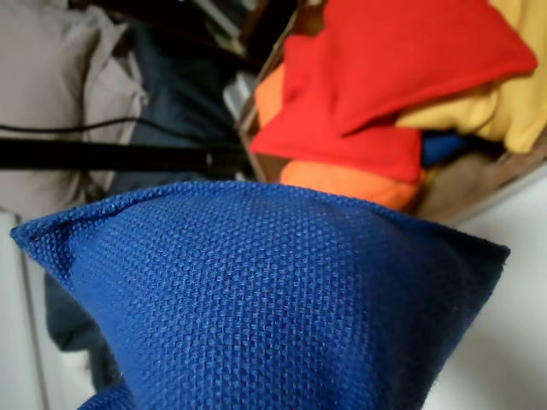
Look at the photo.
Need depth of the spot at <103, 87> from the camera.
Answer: 552 mm or so.
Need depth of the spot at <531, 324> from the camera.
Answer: 196 mm or so.
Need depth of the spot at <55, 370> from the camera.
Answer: 670 mm or so.
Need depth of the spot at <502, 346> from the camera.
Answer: 209 mm or so.
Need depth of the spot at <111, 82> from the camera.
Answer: 552 mm or so.
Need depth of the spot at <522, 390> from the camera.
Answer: 203 mm or so.
